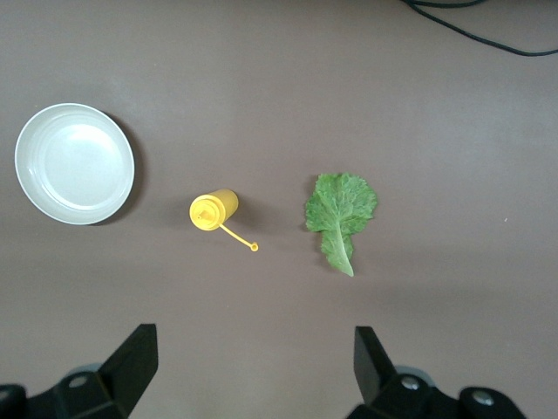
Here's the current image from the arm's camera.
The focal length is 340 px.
**Work out the vector from the gripper's fingertips to the yellow squeeze bottle, giving x, y, z in inches along the camera axes x forward, y right, z down.**
(10.6, -3.1, -2.5)

**Along the camera's axes (x forward, y right, z down), how many inches is the leaf from the gripper's fingertips in x, in y, and in z? Make each value positive if it lies on that axis's positive side of the fingertips.**
(15.7, 4.4, -2.8)

